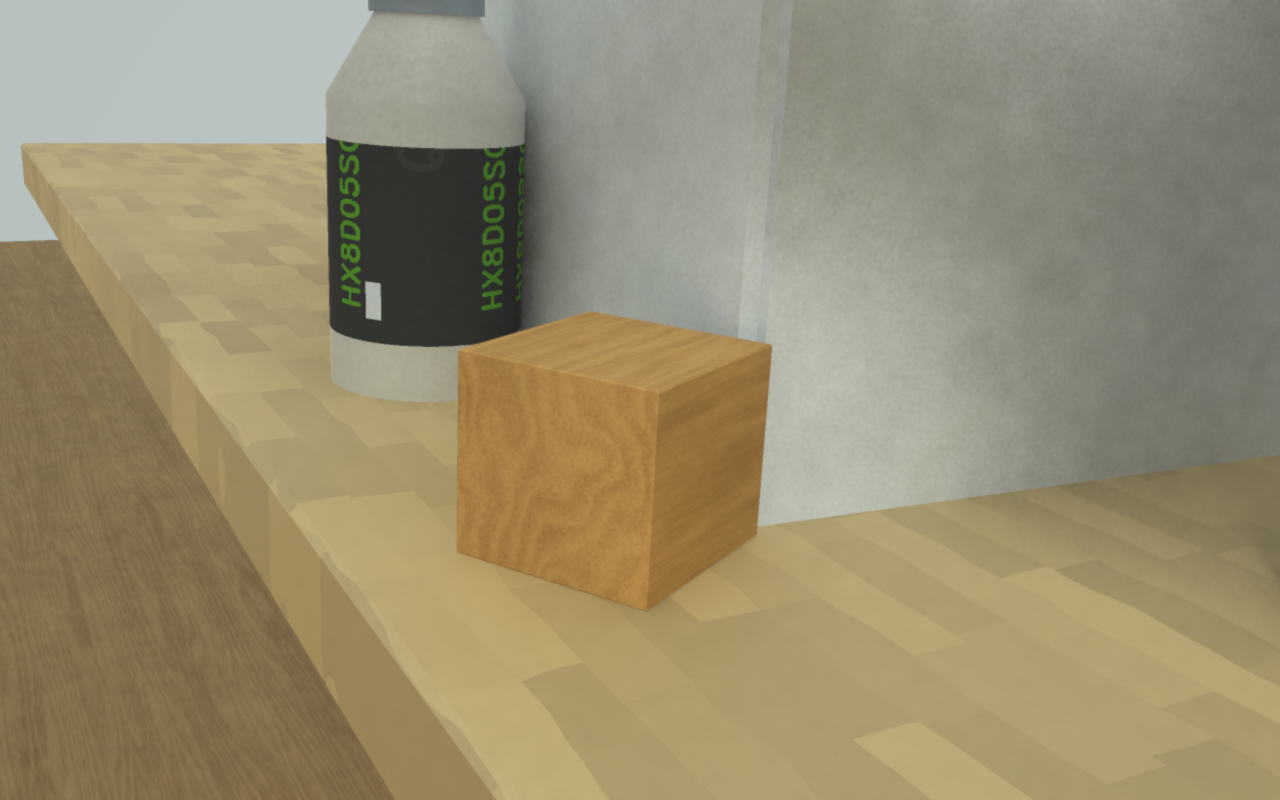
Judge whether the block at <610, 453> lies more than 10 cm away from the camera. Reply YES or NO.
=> YES
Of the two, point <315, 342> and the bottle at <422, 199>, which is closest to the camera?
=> bottle at <422, 199>
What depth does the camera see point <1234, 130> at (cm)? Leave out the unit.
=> 28.6
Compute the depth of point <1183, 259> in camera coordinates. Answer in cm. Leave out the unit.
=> 29.1
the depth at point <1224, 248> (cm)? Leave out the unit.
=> 29.5
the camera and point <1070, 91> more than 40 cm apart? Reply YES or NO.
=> NO
